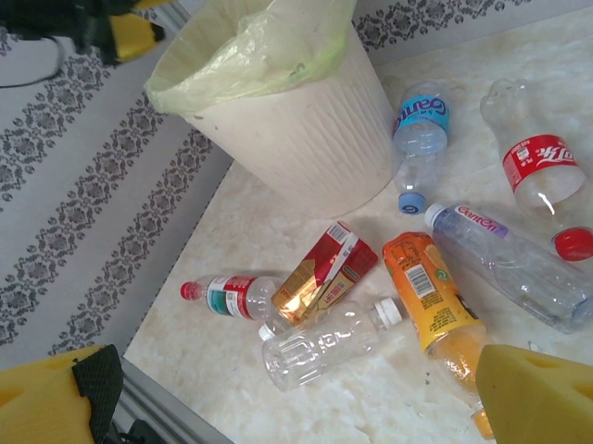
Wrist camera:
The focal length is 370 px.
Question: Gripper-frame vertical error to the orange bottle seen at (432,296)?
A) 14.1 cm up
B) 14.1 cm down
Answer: B

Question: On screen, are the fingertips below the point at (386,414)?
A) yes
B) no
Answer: B

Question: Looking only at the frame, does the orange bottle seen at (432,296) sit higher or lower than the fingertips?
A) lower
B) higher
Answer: B

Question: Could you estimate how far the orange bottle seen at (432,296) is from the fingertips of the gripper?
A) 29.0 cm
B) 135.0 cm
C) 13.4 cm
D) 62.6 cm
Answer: A

